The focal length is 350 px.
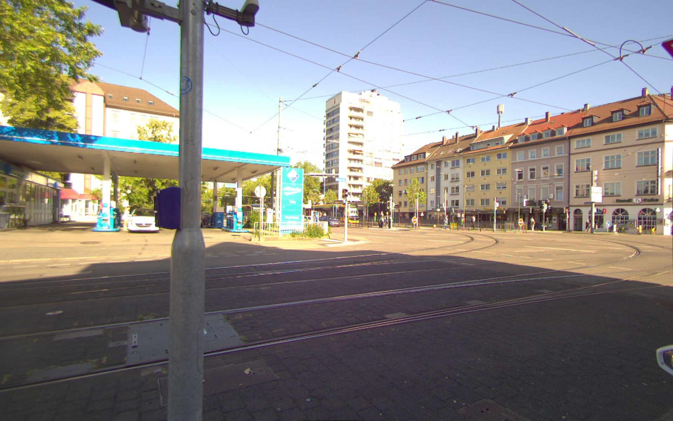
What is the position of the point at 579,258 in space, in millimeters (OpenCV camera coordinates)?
(7921, 1445, 11386)

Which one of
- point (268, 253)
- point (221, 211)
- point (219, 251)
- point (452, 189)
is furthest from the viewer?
point (452, 189)

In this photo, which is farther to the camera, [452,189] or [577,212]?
[452,189]

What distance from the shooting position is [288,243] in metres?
16.2

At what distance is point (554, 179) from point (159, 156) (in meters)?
58.0

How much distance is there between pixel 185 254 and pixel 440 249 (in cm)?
939

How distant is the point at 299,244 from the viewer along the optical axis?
16.0 m

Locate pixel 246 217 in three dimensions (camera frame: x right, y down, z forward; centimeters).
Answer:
(-947, 46, 3542)

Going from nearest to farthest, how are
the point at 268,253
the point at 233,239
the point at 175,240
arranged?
the point at 268,253, the point at 175,240, the point at 233,239

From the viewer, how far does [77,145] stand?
18.7 m

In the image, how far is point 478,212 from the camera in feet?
249

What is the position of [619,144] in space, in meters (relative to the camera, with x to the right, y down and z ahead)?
(39.77, -9.32, 48.93)

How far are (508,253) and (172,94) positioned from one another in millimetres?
13193

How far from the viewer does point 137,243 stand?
48.3 ft

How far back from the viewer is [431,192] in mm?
79950

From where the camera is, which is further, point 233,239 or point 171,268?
point 233,239

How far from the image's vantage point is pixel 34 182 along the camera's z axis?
28.6 m

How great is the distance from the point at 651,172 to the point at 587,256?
47918 mm

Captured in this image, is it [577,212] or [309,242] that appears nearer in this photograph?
[309,242]

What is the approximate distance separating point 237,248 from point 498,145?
62113 millimetres

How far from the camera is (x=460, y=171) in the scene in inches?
2869

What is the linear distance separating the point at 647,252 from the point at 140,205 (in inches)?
2107

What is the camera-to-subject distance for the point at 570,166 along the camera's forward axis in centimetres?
5453
